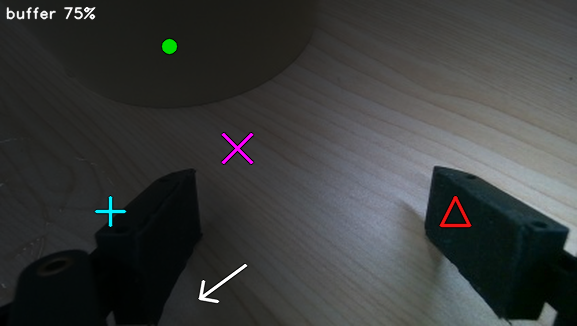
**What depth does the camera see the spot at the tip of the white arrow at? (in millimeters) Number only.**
91

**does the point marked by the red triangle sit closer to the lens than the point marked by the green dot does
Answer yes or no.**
Yes.

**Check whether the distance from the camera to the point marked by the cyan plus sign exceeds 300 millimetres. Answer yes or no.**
No.

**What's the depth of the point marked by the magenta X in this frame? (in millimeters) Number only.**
118

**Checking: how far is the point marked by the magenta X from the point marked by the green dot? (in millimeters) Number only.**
43

